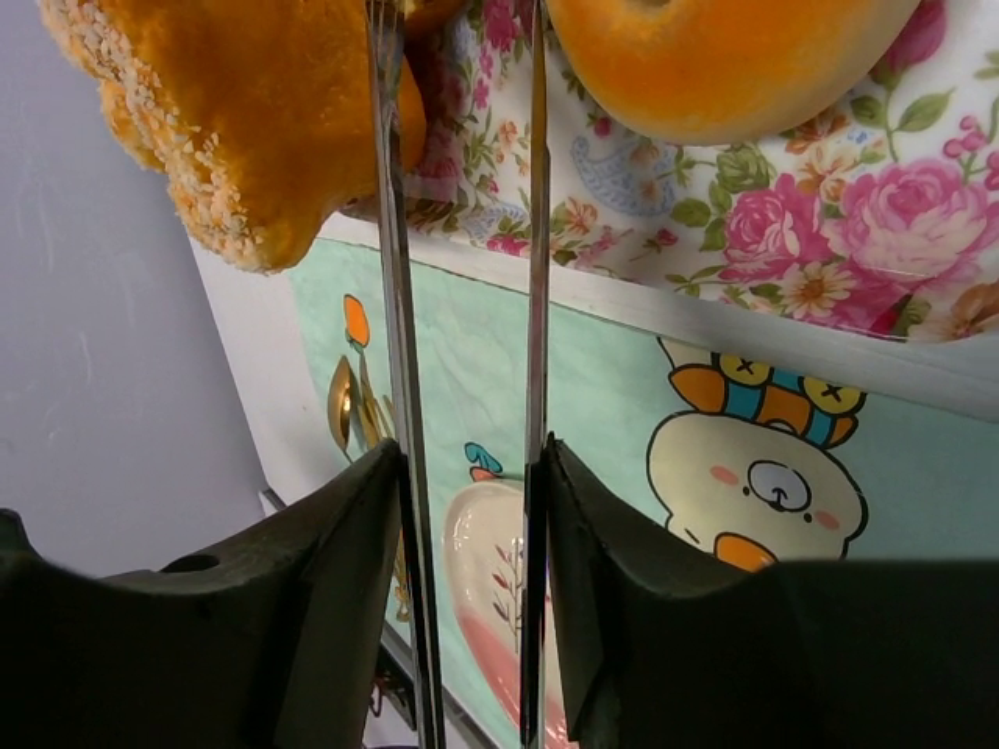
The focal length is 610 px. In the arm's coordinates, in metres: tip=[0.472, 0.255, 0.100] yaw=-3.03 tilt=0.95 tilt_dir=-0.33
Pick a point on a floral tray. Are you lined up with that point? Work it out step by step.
Floral tray: pixel (812, 234)
Spot straight below the gripper: (677, 360)
Error right in the image ≈ 0.033 m
Error up in the image ≈ 0.048 m
Image right, in the arm's axes = (cos(yaw), sin(yaw)) = (cos(-3.03), sin(-3.03)) = (-0.994, -0.111)
Image up, in the arm's axes = (-sin(yaw), cos(yaw)) = (0.111, -0.994)
Move = error right * image right + error up * image up = 0.033 * (-0.994, -0.111) + 0.048 * (0.111, -0.994) = (-0.027, -0.051) m
Goal = tip + move = (0.472, 0.255) + (-0.027, -0.051) = (0.445, 0.204) m
Distance to move = sqrt((-0.027)^2 + (-0.051)^2) = 0.058 m
Lined up (within 0.02 m)? 0.058 >= 0.02, so no
